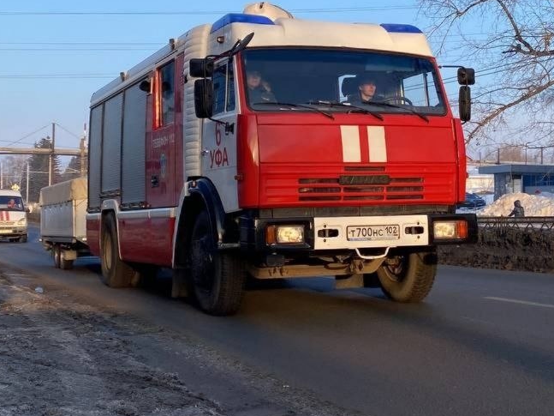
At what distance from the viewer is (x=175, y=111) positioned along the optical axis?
34.7 feet

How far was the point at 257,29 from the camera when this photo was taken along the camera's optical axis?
918 cm

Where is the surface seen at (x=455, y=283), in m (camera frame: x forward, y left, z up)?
(13.76, -2.82, -1.19)

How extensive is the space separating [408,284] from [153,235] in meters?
3.31

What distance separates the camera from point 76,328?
947cm

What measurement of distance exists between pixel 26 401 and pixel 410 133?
4.73m

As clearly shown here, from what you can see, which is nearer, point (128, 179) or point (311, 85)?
point (311, 85)

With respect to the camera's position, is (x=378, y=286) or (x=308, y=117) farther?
(x=378, y=286)

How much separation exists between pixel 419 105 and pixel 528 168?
174 ft

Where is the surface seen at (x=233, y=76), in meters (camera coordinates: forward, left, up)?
(9.02, 0.44, 1.34)

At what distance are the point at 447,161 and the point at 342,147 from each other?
1.23 meters

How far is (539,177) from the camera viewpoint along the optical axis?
62.4 meters

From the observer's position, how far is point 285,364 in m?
7.31

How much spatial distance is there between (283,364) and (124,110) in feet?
22.6

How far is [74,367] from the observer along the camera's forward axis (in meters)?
7.21

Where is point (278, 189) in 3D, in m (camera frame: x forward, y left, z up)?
(8.52, -0.02, 0.18)

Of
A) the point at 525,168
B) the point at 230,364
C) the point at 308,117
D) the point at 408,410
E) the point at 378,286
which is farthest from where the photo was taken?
the point at 525,168

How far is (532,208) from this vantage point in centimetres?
3130

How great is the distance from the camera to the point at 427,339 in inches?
319

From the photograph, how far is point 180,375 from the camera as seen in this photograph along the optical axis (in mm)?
6938

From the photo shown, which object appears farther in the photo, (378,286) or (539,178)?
(539,178)

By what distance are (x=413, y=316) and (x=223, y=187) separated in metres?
2.51

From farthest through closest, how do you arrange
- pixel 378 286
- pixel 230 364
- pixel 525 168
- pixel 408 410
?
1. pixel 525 168
2. pixel 378 286
3. pixel 230 364
4. pixel 408 410
